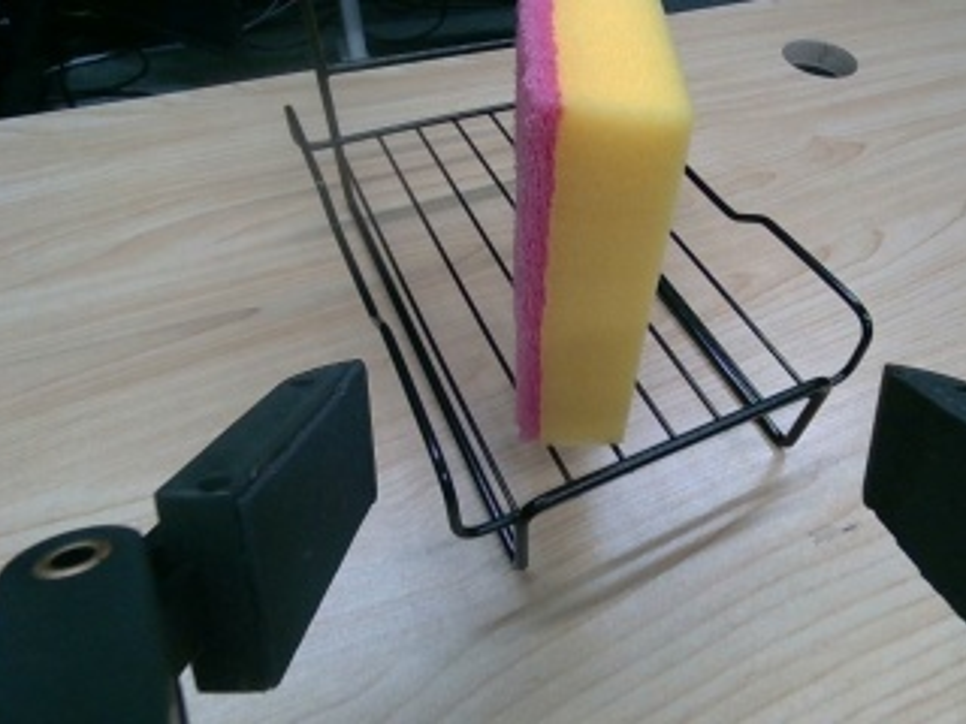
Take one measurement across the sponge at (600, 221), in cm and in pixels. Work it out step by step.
Actual span ≈ 3.0 cm
Endpoints: (518, 220), (669, 222)
Span in pixels = √((669 − 518)² + (222 − 220)²) = 151 px
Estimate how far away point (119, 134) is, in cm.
32.6
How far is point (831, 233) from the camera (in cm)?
31.9
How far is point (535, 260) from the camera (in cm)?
13.6
